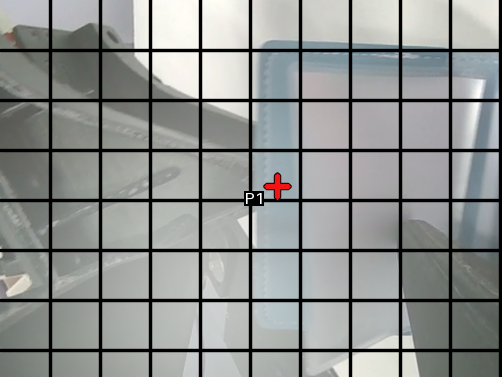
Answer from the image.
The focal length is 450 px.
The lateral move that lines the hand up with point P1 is 7 mm left.
